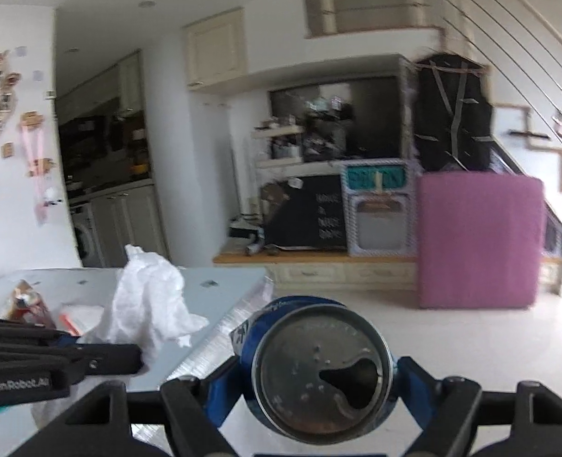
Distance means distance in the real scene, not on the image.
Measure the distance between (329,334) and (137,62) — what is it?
9.238 feet

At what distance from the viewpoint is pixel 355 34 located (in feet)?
5.583

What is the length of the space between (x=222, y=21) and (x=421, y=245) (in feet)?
6.104

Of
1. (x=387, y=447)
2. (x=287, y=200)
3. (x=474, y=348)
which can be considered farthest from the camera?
(x=287, y=200)

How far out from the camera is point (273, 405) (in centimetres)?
10.8

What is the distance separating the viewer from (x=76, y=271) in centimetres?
89.7

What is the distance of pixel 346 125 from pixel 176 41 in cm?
134.8

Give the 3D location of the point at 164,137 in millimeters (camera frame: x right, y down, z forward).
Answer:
(-843, -671, 2341)

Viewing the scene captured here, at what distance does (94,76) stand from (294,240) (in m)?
2.338

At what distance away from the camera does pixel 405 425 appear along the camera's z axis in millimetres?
1012

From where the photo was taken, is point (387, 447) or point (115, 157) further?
point (115, 157)

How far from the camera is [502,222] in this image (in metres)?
1.512

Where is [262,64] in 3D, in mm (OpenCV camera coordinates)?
(-133, -1005, 1942)

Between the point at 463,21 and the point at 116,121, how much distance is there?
301.1cm

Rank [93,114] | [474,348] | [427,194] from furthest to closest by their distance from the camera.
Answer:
[93,114] → [427,194] → [474,348]

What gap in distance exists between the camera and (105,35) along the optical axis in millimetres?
1831

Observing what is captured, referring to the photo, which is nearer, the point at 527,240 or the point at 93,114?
the point at 527,240

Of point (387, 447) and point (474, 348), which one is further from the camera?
point (474, 348)

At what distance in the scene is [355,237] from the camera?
2042 mm

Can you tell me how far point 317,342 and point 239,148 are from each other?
8.784 feet

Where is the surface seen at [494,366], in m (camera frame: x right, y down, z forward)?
(0.914, 0.574, 1.192)

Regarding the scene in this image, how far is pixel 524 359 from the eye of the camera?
1.176m

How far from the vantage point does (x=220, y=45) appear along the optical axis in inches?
78.81
